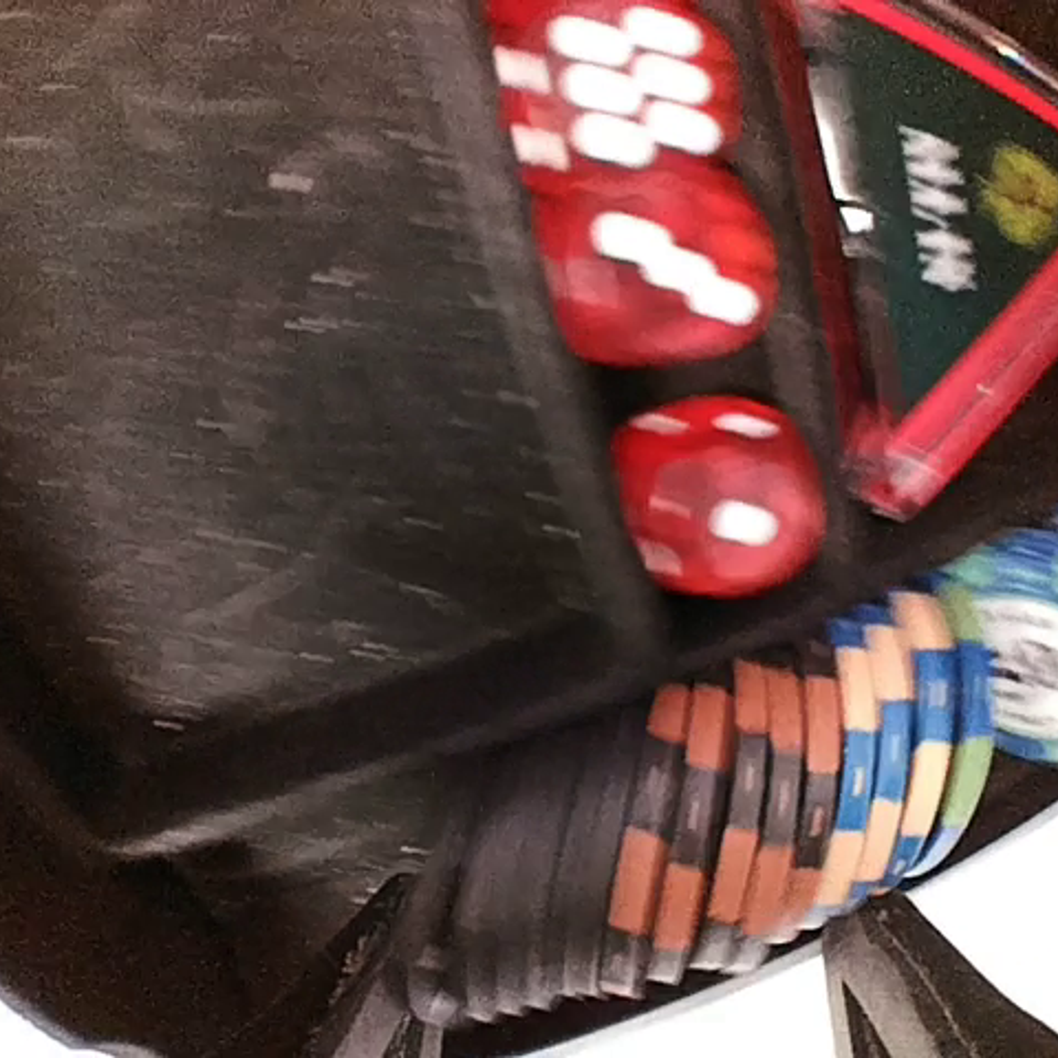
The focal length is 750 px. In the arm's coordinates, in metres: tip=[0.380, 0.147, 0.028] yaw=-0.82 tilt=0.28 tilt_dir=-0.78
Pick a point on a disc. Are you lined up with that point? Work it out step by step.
Disc: pixel (651, 825)
Going straight down, the gripper lands at: (602, 830)
Error right in the picture ≈ 0.000 m
Error up in the picture ≈ 0.025 m
Picture right, in the arm's axes = (cos(yaw), sin(yaw)) = (cos(-0.82), sin(-0.82)) = (0.682, -0.731)
Picture up, in the arm's axes = (-sin(yaw), cos(yaw)) = (0.731, 0.682)
Move = error right · picture right + error up · picture up = 0.000 · (0.682, -0.731) + 0.025 · (0.731, 0.682) = (0.018, 0.017) m
Target = tip + move = (0.380, 0.147) + (0.018, 0.017) = (0.398, 0.164) m
Distance to move = √(0.018² + 0.017²) = 0.025 m
Lined up (within 0.02 m)? 0.025 ≥ 0.02, so no
